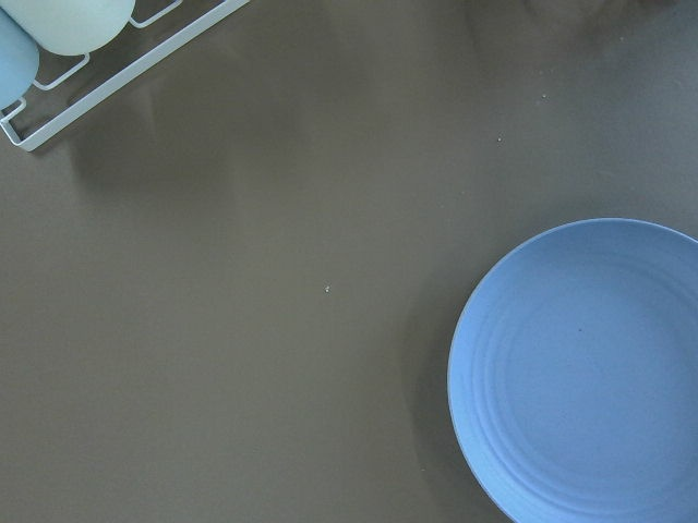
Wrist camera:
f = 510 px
If I'm looking through this camera, how far away is the surface at (331,264)? Report lengths in m.
0.38 m
Need depth of the surface at (359,478) from the camera. Report lengths in m.
0.36 m
How far from the surface at (529,247) is the surface at (264,453)? Report lengths in m.
0.24 m
Can you measure the surface at (331,264) to the surface at (359,478)? Report lengths in m.
0.15 m
What's the distance to the surface at (591,277) from the camera position? Report lengths in m.
0.37 m
Looking at this photo, what's the depth of the surface at (449,230)? Report lengths in m.
0.38 m
Give the depth of the surface at (529,247) relative to the camera. Report lengths in m.
0.36 m
